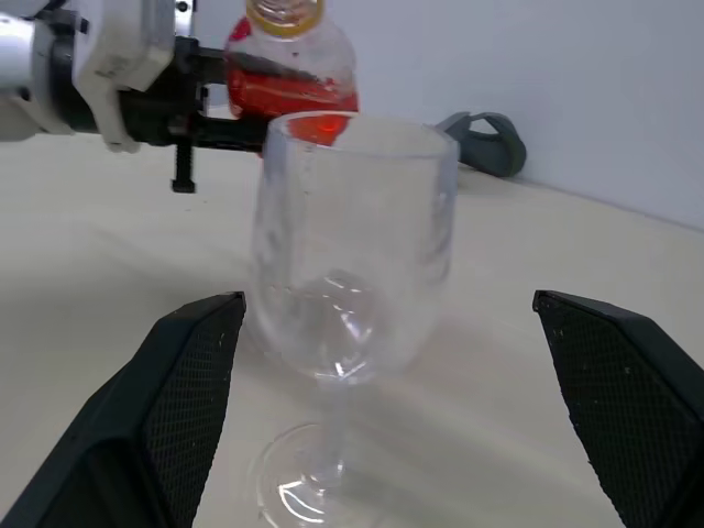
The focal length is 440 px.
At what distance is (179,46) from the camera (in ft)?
0.69

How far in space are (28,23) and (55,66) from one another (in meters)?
0.02

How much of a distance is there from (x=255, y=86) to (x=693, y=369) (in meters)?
0.21

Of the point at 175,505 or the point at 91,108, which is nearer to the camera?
the point at 175,505

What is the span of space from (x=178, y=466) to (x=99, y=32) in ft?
0.57

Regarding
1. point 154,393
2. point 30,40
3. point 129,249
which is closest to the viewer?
point 154,393

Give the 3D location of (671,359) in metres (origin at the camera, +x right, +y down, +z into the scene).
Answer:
(0.052, 0.015, 0.068)

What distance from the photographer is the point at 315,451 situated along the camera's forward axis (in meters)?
0.24

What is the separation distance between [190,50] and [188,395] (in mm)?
203

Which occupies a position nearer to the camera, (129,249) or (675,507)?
(675,507)

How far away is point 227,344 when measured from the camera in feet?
0.30

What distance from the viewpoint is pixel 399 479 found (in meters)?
0.23

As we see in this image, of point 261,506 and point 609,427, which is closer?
point 609,427

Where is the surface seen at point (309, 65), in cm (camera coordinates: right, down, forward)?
(-1.7, -9.7, 20.9)

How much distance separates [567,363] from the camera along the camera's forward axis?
0.298 ft

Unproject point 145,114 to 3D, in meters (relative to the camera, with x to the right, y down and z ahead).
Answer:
(-0.100, -0.075, 0.215)

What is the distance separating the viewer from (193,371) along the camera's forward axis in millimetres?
72

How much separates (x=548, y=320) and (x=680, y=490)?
44mm

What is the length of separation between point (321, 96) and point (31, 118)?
0.498ft

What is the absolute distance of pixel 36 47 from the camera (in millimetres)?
207

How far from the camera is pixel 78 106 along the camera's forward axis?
8.68 inches

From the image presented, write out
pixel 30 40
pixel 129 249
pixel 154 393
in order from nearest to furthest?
pixel 154 393, pixel 30 40, pixel 129 249

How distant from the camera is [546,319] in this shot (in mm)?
100
